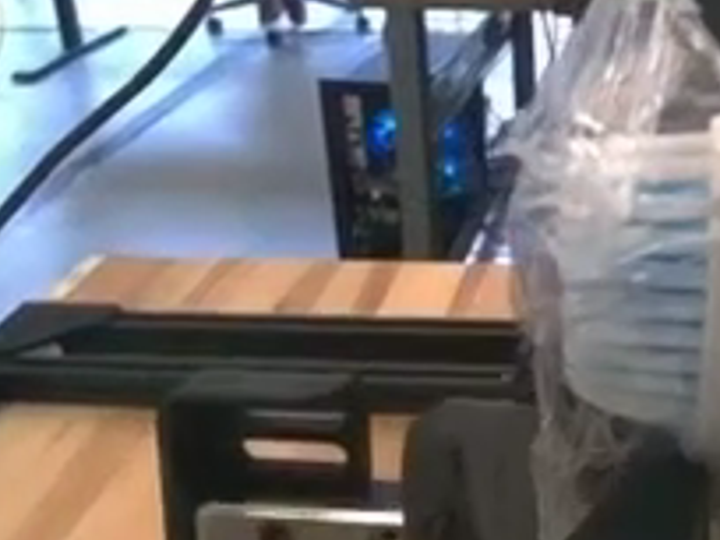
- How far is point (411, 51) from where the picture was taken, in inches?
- Estimated at 73 in.
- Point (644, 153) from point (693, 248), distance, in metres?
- approx 0.01 m
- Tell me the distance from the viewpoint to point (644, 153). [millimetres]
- It's roughly 106 mm from the lens.
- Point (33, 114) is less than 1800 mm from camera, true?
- Nope
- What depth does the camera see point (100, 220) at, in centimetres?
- Estimated at 310 cm.
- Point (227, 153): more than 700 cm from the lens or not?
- Nope
